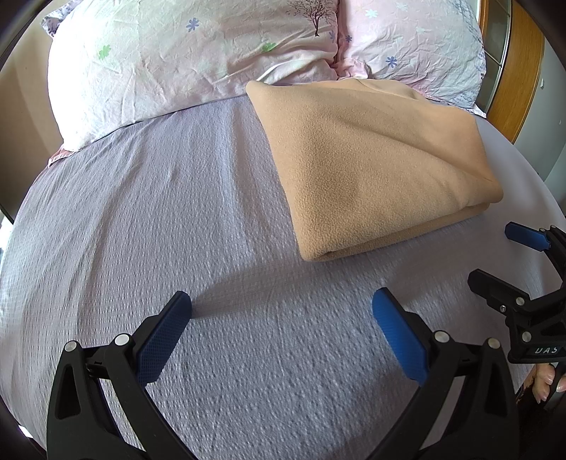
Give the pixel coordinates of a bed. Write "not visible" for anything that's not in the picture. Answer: (141, 213)
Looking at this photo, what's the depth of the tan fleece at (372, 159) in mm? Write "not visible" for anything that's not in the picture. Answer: around 121 mm
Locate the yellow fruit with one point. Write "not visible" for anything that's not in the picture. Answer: not visible
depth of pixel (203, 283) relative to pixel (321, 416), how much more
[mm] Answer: around 44 mm
